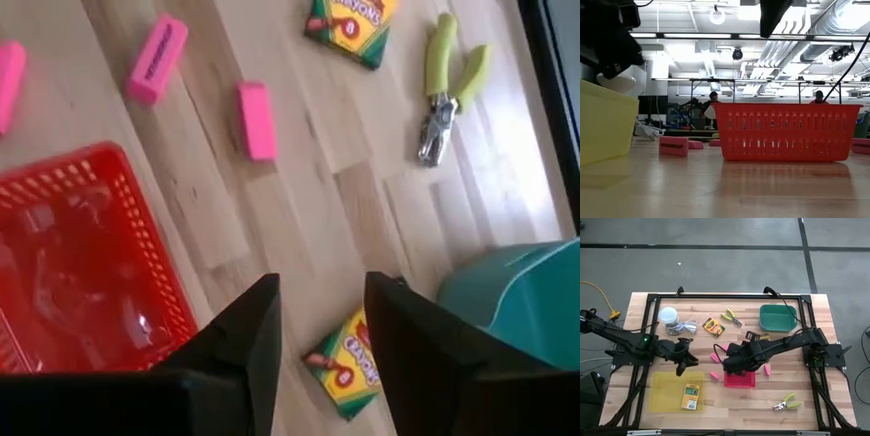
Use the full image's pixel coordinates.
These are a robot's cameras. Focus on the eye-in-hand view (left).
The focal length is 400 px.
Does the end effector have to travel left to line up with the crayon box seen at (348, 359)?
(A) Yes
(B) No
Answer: B
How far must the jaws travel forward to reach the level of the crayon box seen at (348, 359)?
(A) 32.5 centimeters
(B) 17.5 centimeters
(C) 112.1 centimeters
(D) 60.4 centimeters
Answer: B
